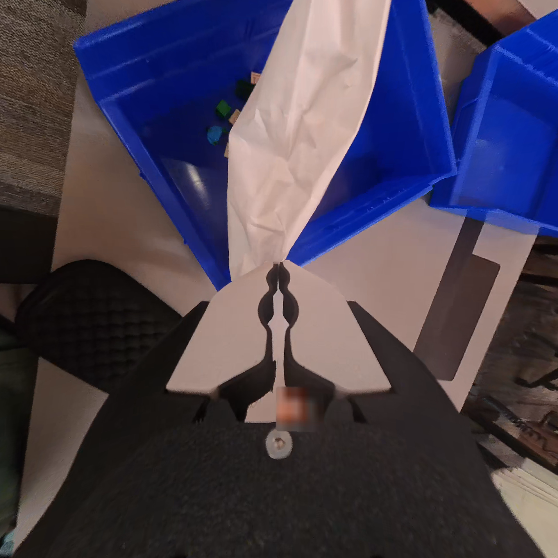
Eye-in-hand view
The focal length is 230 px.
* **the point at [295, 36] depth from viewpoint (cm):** 9.4
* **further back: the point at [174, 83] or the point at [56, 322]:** point at [56, 322]
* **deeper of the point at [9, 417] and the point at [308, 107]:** point at [9, 417]
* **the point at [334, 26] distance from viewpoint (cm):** 9.4
